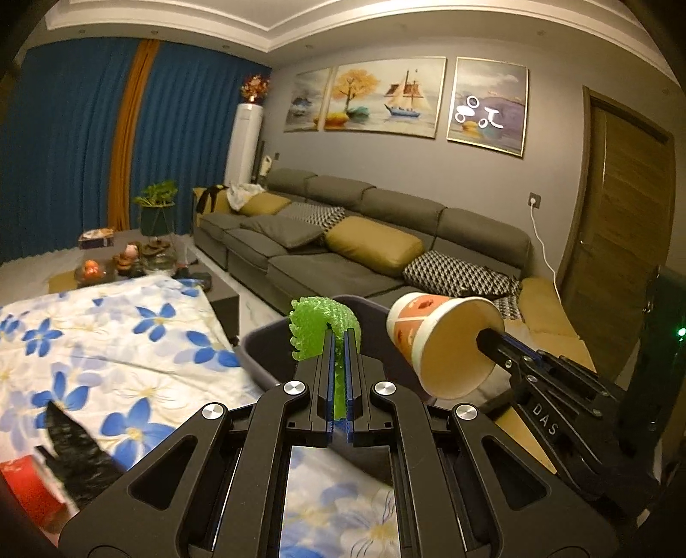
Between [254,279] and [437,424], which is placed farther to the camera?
[254,279]

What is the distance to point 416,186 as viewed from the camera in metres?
1.875

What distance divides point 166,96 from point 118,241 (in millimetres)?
2052

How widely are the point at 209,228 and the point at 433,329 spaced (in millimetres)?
2347

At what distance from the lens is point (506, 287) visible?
1.128m

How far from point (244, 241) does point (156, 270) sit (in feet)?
3.320

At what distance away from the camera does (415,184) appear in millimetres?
1882

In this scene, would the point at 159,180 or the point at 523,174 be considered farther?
the point at 159,180

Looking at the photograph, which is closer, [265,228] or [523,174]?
[523,174]

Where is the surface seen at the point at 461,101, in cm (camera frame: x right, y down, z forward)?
(91.5, -128.8, 148.8)

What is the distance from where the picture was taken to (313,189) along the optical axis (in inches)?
89.56

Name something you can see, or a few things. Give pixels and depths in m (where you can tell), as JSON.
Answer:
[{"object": "green foam net sleeve", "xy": [320, 333]}, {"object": "low table", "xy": [226, 292], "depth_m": 0.970}, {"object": "cup", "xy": [433, 339], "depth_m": 0.145}, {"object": "dark grey bin", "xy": [262, 348], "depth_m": 0.329}, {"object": "blue-flowered white cloth", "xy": [107, 344]}]

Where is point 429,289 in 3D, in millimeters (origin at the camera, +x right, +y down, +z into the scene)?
(485, 83, 1359)

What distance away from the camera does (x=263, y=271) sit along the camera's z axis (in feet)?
5.142

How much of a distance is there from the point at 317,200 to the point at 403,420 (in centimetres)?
231.5

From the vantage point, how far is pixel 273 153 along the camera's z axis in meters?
2.912

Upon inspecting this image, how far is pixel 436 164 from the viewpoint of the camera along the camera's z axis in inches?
68.61

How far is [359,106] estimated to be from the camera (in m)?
2.056
